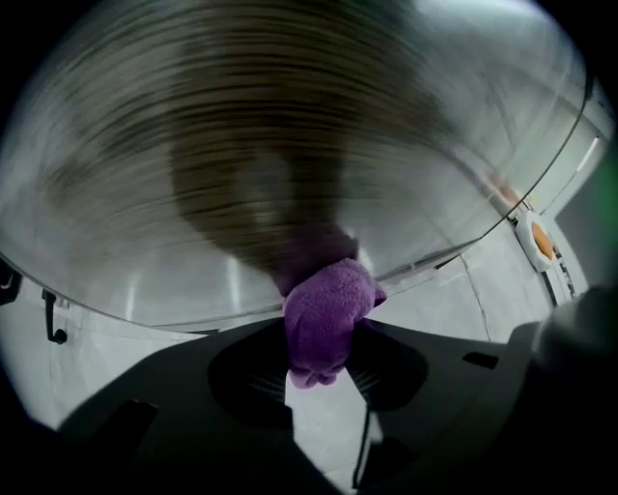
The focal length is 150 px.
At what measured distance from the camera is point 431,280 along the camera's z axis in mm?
445

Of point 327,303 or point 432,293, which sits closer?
point 327,303

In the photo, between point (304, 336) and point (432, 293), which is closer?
point (304, 336)

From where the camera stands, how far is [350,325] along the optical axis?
7.2cm

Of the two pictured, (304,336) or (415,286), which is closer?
(304,336)

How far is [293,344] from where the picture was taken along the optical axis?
79 mm

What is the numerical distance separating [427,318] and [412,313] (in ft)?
0.232

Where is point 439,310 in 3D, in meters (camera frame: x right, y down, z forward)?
(0.459, 0.232, 0.396)

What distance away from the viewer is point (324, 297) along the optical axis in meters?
0.079

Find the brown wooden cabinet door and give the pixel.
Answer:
[290, 145]

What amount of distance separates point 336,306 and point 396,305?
0.413m

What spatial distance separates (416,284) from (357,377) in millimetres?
486

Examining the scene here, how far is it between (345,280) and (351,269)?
0.011 m

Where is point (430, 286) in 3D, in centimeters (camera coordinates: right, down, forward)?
(43.0, 14.7, 43.3)

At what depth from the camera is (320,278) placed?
0.088 metres

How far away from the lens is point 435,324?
14.54 inches

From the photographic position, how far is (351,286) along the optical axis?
0.081 m

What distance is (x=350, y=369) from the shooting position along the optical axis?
0.265 feet

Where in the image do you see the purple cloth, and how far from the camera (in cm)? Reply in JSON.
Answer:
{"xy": [323, 314], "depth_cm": 7.5}
